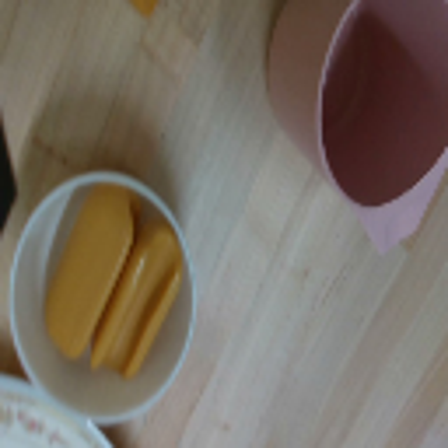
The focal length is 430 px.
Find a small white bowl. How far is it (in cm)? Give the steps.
Location: (103, 397)
Edges: (12, 297), (194, 297)
Size in the image = 194 − 12 = 182 px
Actual size ≈ 10.9 cm
Distance = focal length × actual size ÷ size in the image = 430 × 10.9 ÷ 182 = 25.8 cm
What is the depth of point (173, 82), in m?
0.281
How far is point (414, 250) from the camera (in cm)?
34.3
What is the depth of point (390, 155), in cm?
24.8
